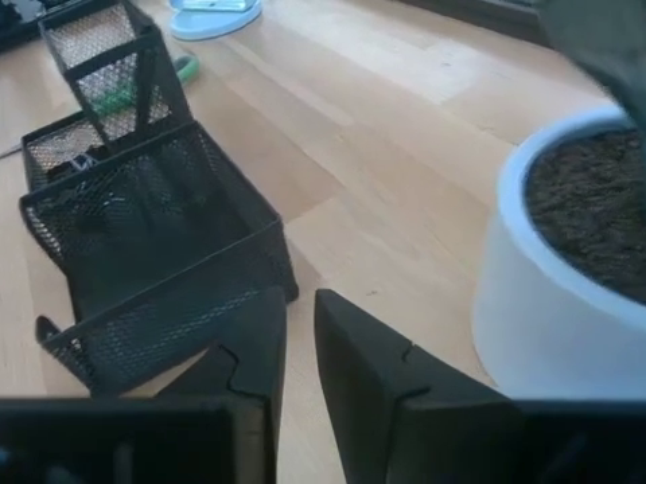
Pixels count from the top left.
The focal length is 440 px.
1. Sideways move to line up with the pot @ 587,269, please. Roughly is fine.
Estimate: 74 millimetres to the right.
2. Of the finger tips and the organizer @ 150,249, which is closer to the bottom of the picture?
The finger tips are closer to the bottom edge than the organizer @ 150,249.
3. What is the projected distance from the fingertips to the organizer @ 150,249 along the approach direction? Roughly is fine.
141 millimetres from the fingertips.
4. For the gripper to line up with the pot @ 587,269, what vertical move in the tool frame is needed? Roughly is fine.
Move 10 millimetres up.
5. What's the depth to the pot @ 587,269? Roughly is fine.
About 113 millimetres.
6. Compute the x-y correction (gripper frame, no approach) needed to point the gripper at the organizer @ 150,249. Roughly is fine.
Move the gripper 76 millimetres to the left and 37 millimetres down.
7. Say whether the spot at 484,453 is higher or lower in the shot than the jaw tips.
In the shot, the spot at 484,453 appears lower than the jaw tips.
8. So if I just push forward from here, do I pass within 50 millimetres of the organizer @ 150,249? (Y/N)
N
